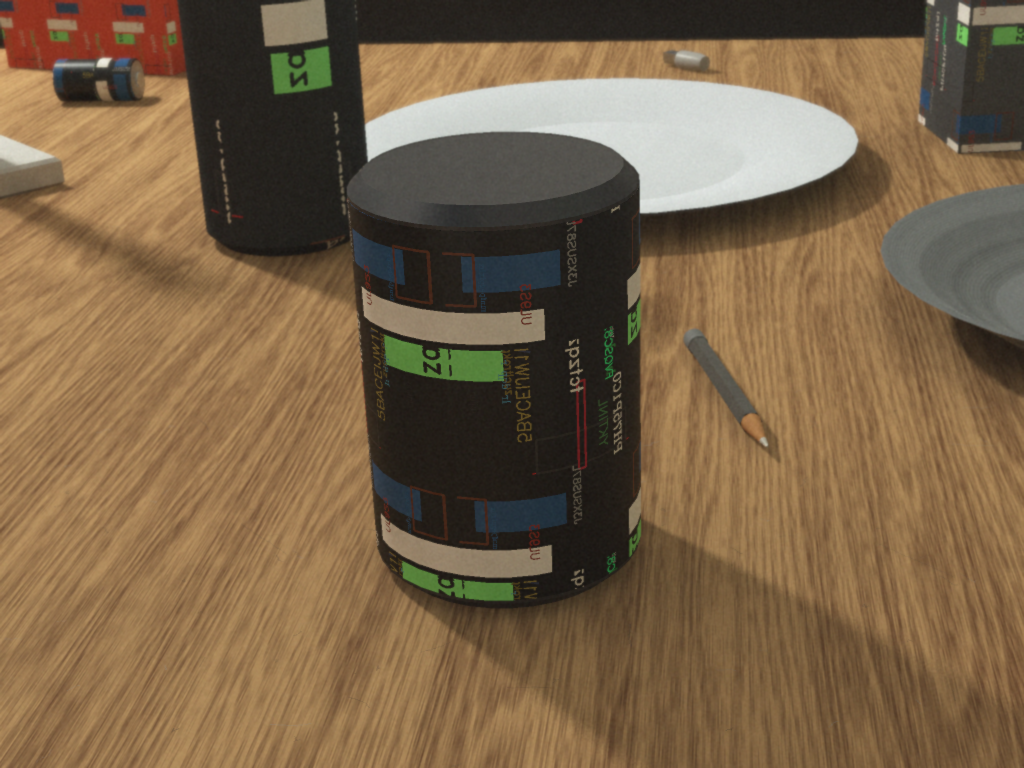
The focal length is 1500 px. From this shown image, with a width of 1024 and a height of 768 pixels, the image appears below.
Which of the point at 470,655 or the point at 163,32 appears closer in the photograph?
the point at 470,655

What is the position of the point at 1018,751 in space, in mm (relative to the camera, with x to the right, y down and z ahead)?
(112, 81, 331)

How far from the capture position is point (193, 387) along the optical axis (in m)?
0.529

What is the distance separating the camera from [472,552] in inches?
15.00

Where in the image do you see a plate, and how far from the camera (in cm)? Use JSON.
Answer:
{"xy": [652, 131], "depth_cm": 80.7}

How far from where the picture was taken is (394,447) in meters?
0.381

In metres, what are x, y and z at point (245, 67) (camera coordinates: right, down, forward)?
(-0.110, -0.130, 0.615)

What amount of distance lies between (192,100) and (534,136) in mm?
285

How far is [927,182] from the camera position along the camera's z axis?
718mm

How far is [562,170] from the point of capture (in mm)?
370

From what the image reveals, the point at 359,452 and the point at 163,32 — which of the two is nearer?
the point at 359,452

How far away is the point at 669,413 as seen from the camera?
0.495 meters

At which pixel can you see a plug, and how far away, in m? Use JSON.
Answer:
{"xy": [687, 60], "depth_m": 0.948}

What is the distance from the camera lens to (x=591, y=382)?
0.369 meters

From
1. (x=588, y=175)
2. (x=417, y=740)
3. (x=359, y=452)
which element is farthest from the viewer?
(x=359, y=452)

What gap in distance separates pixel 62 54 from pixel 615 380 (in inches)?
29.94

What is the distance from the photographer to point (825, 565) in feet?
1.329

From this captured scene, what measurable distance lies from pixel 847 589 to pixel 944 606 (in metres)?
0.025

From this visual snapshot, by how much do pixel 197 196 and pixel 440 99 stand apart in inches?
6.59
